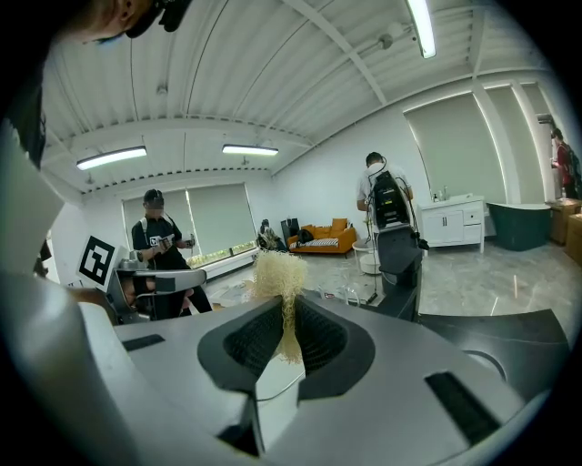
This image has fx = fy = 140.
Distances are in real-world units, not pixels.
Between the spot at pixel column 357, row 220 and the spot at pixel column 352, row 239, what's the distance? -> 0.44 metres
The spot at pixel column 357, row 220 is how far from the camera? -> 2.85 metres
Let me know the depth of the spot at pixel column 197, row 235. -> 3.26 metres
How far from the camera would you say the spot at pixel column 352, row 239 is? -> 2.82 metres
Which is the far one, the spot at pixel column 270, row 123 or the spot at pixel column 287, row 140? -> the spot at pixel column 287, row 140
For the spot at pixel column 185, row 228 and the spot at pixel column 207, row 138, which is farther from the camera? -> the spot at pixel column 185, row 228
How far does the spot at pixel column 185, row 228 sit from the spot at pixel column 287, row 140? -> 3.26 metres
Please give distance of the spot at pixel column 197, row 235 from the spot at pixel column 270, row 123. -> 3.17 metres
